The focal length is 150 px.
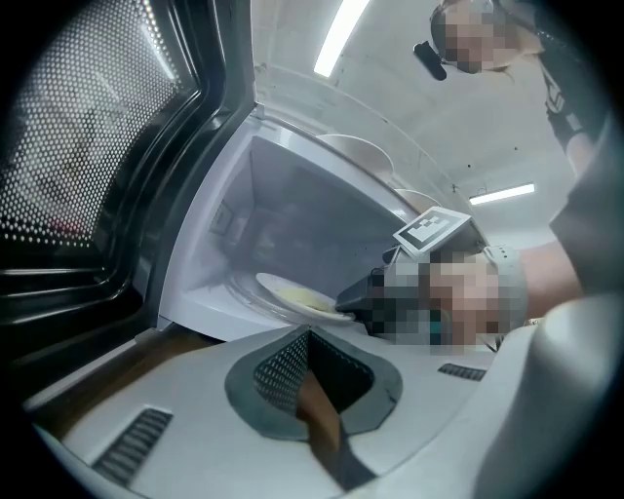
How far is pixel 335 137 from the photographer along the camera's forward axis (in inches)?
5.86

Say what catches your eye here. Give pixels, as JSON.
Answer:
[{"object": "plate", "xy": [290, 292]}]

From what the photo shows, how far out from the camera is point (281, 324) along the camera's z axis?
0.461 ft

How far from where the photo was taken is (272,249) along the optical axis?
1.280 ft

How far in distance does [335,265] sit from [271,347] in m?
0.368

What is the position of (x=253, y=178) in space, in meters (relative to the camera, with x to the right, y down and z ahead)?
(-0.094, -0.113, 0.217)

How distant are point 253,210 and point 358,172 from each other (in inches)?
10.88

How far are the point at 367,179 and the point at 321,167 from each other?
6.2 centimetres

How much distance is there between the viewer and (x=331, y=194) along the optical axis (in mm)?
201

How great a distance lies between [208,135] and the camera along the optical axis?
0.080 m

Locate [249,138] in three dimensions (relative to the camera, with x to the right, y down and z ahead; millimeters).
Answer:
(-64, -113, 124)

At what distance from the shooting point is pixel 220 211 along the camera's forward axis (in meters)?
0.211

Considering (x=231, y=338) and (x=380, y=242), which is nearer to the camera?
(x=231, y=338)

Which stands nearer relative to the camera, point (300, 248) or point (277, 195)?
point (277, 195)

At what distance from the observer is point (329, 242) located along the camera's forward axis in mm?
430

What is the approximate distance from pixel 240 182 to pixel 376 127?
2.621 metres

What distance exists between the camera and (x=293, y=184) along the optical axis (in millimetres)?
209

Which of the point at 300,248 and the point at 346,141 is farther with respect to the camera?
the point at 300,248
